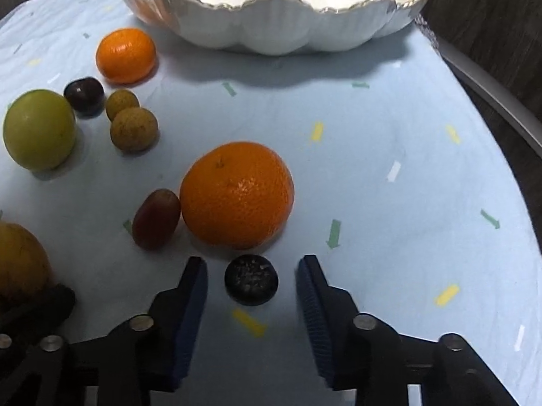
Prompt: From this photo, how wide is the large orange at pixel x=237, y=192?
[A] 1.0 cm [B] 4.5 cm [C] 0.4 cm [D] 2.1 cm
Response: B

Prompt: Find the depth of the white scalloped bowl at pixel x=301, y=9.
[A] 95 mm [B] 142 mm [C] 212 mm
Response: B

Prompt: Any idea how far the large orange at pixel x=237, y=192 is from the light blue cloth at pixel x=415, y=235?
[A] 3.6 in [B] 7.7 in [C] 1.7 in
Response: A

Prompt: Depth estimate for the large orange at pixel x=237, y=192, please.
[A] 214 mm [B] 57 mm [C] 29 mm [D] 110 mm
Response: D

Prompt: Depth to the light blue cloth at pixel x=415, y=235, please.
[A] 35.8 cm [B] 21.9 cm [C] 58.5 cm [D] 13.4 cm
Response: D

